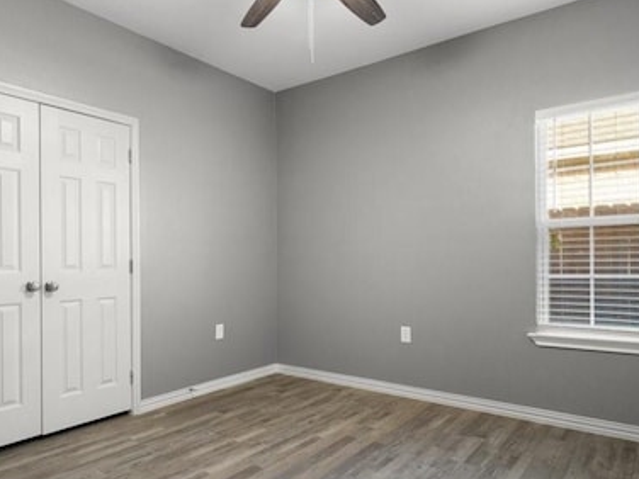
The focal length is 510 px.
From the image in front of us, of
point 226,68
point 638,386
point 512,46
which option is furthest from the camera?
point 226,68

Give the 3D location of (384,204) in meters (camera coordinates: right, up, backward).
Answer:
(0.53, 0.28, -4.25)

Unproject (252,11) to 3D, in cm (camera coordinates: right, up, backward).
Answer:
(-39, 131, -295)

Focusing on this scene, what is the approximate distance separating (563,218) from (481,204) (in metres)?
0.54

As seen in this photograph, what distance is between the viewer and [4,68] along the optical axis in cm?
290

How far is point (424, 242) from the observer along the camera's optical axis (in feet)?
13.2

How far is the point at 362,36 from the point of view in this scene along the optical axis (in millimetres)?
3849

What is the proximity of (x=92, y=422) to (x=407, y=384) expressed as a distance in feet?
7.71

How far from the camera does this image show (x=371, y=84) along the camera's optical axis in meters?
4.36

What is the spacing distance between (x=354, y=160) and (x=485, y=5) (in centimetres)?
151

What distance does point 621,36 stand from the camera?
3.27 meters

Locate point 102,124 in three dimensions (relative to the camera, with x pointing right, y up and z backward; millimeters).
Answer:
(-1484, 780, -3412)

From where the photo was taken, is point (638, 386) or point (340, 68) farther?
point (340, 68)

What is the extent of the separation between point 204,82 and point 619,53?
116 inches

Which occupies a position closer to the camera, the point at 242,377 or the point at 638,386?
the point at 638,386

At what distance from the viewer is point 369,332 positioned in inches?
169

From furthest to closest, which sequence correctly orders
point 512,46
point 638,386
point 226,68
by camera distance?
point 226,68, point 512,46, point 638,386

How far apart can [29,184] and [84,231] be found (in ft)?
1.48

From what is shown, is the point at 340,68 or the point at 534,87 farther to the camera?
the point at 340,68

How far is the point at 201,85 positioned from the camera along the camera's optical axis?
4179 mm

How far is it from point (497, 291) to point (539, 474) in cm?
134

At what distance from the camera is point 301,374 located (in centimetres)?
467

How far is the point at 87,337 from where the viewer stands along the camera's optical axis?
10.7 feet
